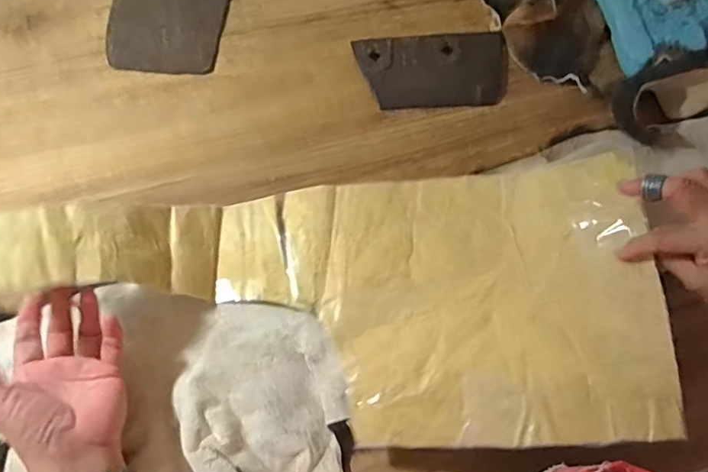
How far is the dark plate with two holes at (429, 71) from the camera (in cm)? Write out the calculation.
Endpoints: (358, 67), (508, 60)
Physical size ≈ 17.3 cm
Size in the image = sqrt((508 - 358)^2 + (67 - 60)^2) = 150 px
Focal length ≈ 530 px
Depth = focal length * physical size / size in the image = 530 * 17.3 / 150 = 61.1 cm
